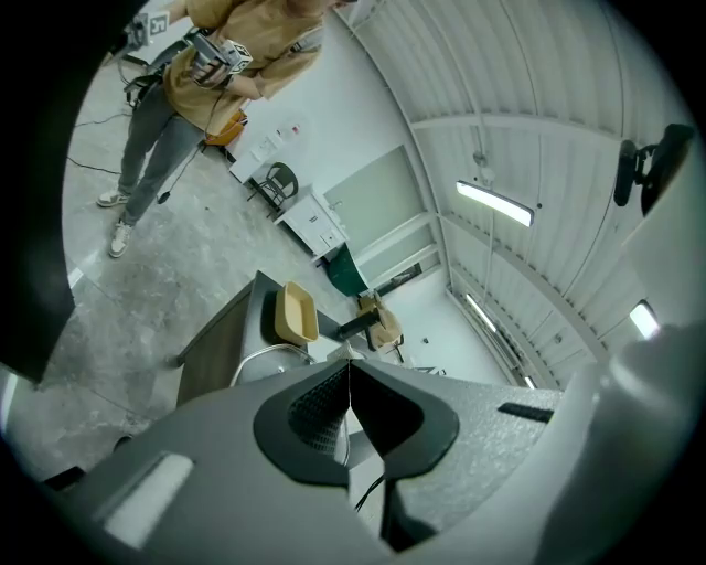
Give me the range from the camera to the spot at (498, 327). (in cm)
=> approximately 315.8 centimeters
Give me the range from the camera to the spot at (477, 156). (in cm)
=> approximately 128.1 centimeters
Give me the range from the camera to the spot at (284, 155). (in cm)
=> approximately 213.8 centimeters
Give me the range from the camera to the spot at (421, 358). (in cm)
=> approximately 431.5 centimeters
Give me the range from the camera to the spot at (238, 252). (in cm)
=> approximately 140.1 centimeters
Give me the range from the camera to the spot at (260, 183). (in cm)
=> approximately 220.0 centimeters
